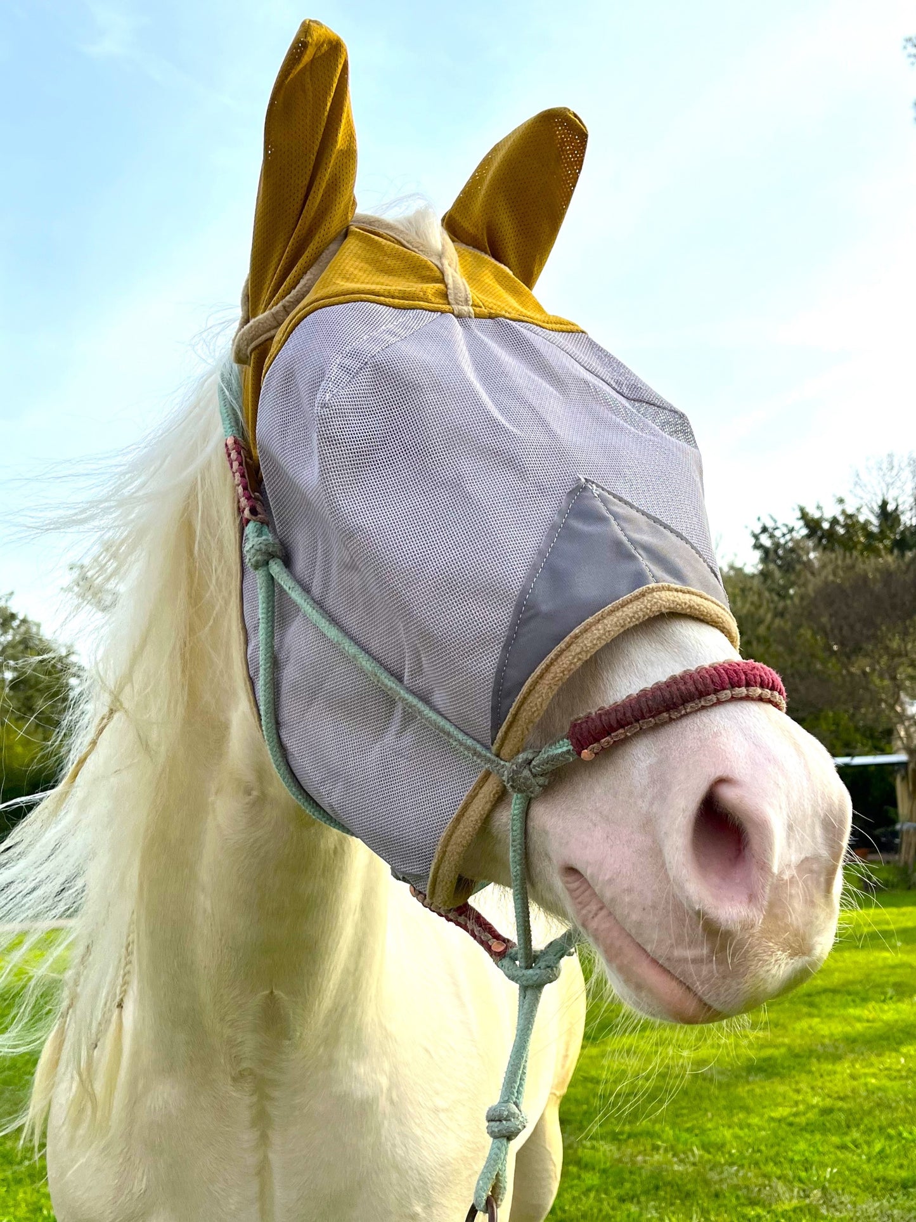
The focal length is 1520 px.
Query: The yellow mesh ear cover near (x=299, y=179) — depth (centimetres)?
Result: The yellow mesh ear cover near (x=299, y=179) sits about 94.0 centimetres away.
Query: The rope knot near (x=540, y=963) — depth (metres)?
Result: It's roughly 0.877 metres from the lens.
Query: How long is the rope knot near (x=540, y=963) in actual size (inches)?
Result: Somewhere around 1.8 inches.
